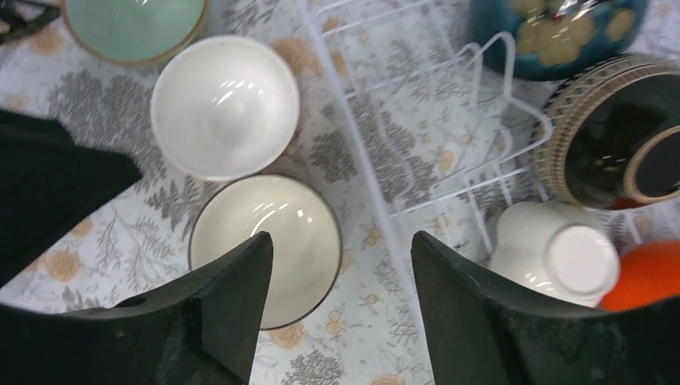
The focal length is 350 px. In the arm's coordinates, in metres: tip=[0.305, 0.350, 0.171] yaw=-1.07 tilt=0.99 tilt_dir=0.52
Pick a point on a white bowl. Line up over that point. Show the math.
White bowl: at (225, 98)
Where the gripper would land: (348, 238)
Offset right in the image: about -0.111 m
Offset up in the image: about 0.127 m
Image right, in the arm's axes = (cos(yaw), sin(yaw)) = (cos(-1.07), sin(-1.07)) = (0.480, -0.877)
Image up, in the arm's axes = (-sin(yaw), cos(yaw)) = (0.877, 0.480)
Move = offset right * image right + offset up * image up = -0.111 * (0.480, -0.877) + 0.127 * (0.877, 0.480) = (0.058, 0.158) m
Target = tip + move = (0.305, 0.350) + (0.058, 0.158) = (0.363, 0.508) m
Length of the move = sqrt(0.058^2 + 0.158^2) = 0.168 m
Lined up already (within 0.02 m)? 0.168 >= 0.02, so no
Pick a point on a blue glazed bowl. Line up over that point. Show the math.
Blue glazed bowl: at (568, 36)
Where the gripper would land: (348, 238)
Offset right in the image: about 0.145 m
Offset up in the image: about 0.129 m
Image right, in the arm's axes = (cos(yaw), sin(yaw)) = (cos(-1.07), sin(-1.07)) = (0.480, -0.877)
Image up, in the arm's axes = (-sin(yaw), cos(yaw)) = (0.877, 0.480)
Move = offset right * image right + offset up * image up = 0.145 * (0.480, -0.877) + 0.129 * (0.877, 0.480) = (0.183, -0.065) m
Target = tip + move = (0.305, 0.350) + (0.183, -0.065) = (0.488, 0.285) m
Length of the move = sqrt(0.183^2 + (-0.065)^2) = 0.194 m
Lined up already (within 0.02 m)? 0.194 >= 0.02, so no
